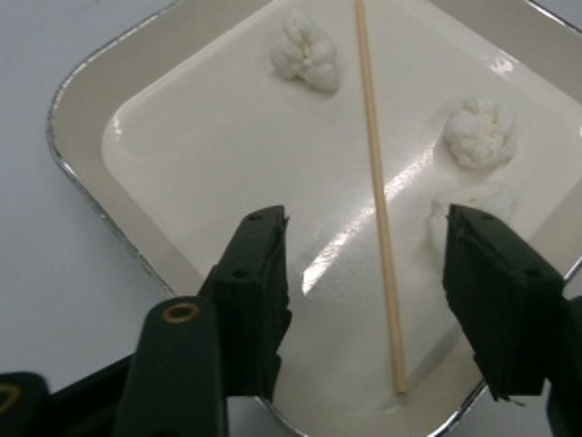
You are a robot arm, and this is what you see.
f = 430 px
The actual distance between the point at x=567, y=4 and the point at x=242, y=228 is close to 169 mm.
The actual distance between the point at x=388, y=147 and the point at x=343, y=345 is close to 66 mm.
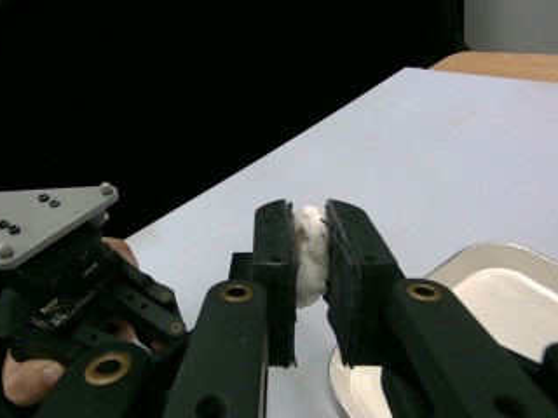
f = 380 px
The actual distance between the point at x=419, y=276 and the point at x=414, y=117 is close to 245 mm.
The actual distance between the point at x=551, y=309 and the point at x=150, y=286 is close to 227 mm.
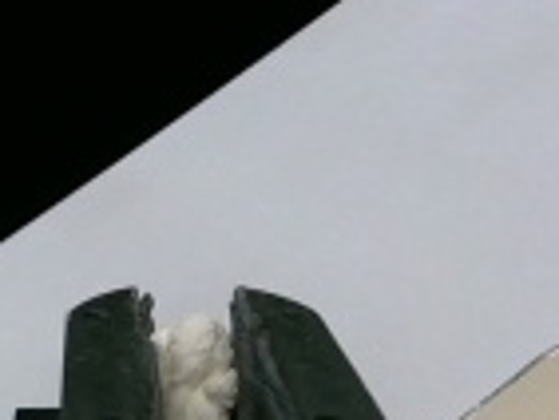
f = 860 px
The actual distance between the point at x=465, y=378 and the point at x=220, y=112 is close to 288 mm.
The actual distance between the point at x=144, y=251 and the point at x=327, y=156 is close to 101 mm.
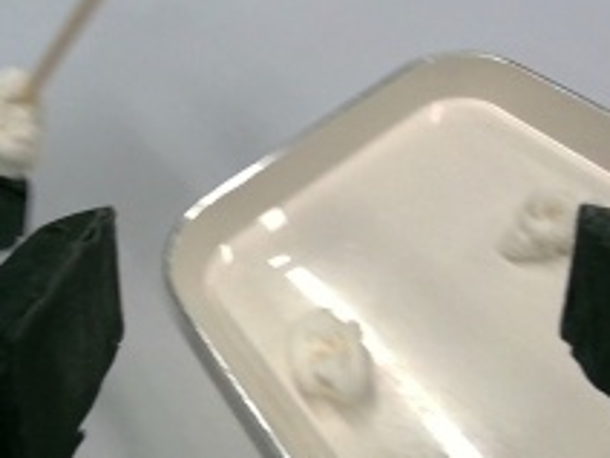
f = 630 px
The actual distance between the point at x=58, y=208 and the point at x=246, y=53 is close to 118 mm.
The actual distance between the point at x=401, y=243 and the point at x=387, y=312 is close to 27 mm.
